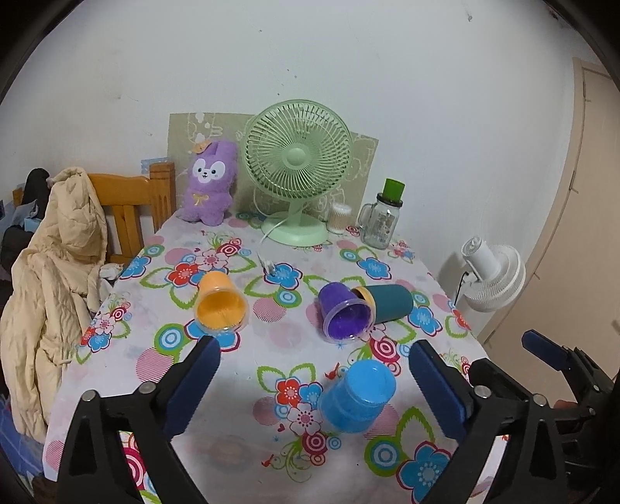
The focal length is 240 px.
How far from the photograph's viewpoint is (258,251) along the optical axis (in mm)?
509

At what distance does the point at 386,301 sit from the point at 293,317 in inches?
5.98

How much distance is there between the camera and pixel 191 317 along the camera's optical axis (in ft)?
1.069

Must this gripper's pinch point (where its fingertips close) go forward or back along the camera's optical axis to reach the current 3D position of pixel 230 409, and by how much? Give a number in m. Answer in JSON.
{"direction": "forward", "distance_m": 0.098}

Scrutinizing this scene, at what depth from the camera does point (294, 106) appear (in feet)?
1.196

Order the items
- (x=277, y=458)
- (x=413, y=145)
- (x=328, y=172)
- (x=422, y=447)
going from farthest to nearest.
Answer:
1. (x=413, y=145)
2. (x=328, y=172)
3. (x=422, y=447)
4. (x=277, y=458)

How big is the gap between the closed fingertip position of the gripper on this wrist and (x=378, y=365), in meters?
0.135

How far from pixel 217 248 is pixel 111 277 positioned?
1.368 feet

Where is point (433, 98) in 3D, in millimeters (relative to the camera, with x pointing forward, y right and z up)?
(517, 370, 527)

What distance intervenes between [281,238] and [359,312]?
285 mm

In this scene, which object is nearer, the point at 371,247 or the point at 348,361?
the point at 348,361

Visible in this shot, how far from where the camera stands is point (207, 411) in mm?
218

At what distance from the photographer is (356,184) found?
0.672 m

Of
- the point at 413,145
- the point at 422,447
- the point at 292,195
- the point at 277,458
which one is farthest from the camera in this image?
the point at 413,145

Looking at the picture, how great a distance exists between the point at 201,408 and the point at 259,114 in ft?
1.566

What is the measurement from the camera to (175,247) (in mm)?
462

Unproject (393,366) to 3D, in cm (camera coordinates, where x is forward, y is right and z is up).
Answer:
(32.3, 12.2, -14.4)

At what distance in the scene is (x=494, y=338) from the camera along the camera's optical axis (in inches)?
42.92

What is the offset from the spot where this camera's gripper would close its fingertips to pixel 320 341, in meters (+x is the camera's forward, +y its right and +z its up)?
(0.213, 0.013, -0.071)

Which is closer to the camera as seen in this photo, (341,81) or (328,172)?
(328,172)

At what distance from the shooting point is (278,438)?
0.212 meters

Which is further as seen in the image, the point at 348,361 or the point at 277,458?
the point at 348,361

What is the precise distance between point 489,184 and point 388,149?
0.485 metres

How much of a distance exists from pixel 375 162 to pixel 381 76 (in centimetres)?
27.1

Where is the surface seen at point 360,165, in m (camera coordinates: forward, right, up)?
(0.639, 0.142, 0.307)

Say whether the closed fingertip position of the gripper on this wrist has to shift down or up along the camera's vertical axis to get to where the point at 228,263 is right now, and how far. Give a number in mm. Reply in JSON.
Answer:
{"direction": "up", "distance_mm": 49}

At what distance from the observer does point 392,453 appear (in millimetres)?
208
